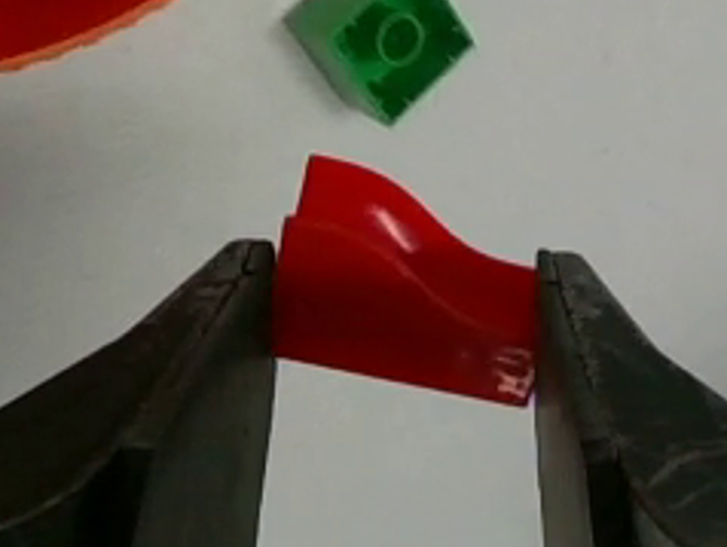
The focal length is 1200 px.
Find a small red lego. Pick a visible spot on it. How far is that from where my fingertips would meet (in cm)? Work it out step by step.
Where the fingertips would meet: at (407, 272), depth ≈ 14.9 cm
Small red lego: at (383, 264), depth ≈ 13.5 cm
Ahead = object depth - fingertip depth = 13.5 - 14.9 = -1.4 cm
Right of the fingertips ≈ -0.2 cm
Down from the fingertips ≈ -0.2 cm
Total distance = √(ahead² + right² + down²) = √((-1.4)² + (-0.2)² + (-0.2)²) = 1.4 cm
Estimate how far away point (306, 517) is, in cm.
35.0
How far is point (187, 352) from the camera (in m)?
0.105
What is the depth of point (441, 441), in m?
0.373
